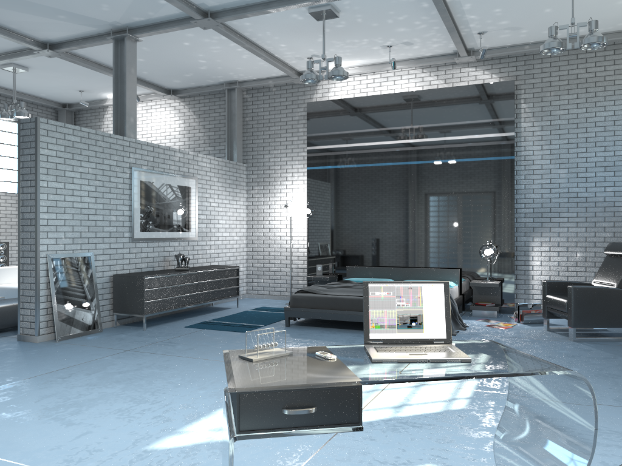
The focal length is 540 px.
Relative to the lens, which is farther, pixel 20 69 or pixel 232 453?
pixel 20 69

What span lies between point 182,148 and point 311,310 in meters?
5.35

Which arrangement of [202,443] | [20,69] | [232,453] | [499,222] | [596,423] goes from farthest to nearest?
[20,69] > [499,222] > [202,443] > [596,423] > [232,453]

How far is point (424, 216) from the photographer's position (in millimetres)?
8574

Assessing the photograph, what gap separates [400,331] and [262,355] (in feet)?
2.01

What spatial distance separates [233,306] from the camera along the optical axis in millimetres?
8952

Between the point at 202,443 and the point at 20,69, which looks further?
the point at 20,69

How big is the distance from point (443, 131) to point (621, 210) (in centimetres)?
276

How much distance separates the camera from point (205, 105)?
10447 millimetres

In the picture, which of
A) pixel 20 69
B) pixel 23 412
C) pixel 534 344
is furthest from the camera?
pixel 20 69

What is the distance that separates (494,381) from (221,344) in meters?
2.86

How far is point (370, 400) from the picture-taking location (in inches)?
154

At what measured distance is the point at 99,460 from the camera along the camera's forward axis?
288 cm

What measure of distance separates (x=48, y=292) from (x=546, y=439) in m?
5.52

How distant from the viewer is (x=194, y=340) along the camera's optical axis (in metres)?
6.08

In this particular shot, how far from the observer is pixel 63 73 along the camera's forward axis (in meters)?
9.37

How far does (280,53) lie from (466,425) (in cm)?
654

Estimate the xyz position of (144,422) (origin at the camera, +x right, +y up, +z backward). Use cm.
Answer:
(-107, -122, -346)

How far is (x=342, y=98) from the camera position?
9.14 meters

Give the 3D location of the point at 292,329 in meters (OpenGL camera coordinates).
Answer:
(-0.23, -1.22, -6.81)

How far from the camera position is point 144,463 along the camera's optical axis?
284 cm

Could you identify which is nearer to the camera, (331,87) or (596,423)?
(596,423)

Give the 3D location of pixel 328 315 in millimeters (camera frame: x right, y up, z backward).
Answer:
(215, -1031, -6699)
